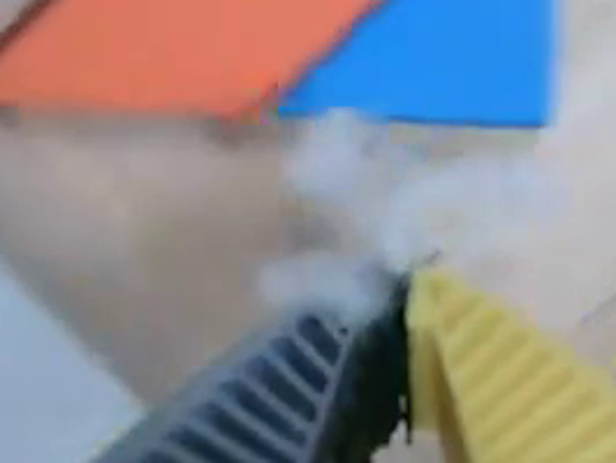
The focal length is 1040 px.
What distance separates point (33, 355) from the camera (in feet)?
0.505

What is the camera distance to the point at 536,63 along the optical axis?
126 mm

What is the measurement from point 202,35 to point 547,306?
0.194 feet

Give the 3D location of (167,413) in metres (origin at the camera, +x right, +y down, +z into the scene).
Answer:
(-0.013, 0.017, 0.105)

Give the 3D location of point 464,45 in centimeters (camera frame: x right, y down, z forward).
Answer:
(1.9, -2.3, 12.7)

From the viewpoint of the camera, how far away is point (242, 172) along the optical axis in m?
0.142

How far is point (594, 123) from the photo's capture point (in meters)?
0.136

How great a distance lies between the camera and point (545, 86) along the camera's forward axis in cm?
12.7

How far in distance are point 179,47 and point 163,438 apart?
0.052 m

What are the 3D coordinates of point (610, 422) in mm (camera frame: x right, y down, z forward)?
(28, 18, 98)

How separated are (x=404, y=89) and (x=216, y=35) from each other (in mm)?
24

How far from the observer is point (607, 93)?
0.134 metres

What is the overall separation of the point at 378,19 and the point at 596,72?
30mm

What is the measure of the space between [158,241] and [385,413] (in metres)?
0.043

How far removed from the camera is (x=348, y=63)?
13.0cm

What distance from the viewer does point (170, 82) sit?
0.133 meters

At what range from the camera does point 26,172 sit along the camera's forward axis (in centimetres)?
14.6

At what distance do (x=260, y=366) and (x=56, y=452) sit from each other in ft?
0.189
